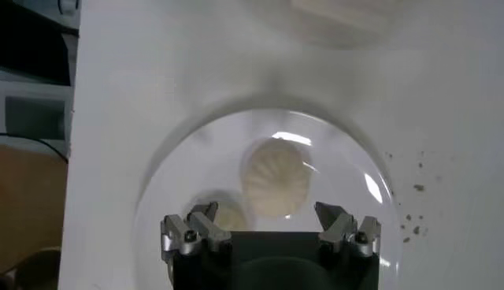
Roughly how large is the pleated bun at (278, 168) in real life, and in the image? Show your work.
Physical size ≈ 9.2 cm
Opposite edges: (265, 215), (286, 141)
Apparent size = √((286 − 265)² + (215 − 141)²) = 77 px
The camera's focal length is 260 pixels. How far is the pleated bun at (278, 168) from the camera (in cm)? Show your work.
Distance = focal length × physical size ÷ apparent size = 260 × 9.2 ÷ 77 = 31.1 cm
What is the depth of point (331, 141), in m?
0.31
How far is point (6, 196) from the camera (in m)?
0.92
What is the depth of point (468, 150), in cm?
33.9
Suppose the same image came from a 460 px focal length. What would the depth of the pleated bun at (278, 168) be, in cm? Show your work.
Distance = focal length × physical size ÷ apparent size = 460 × 9.2 ÷ 77 = 55.0 cm
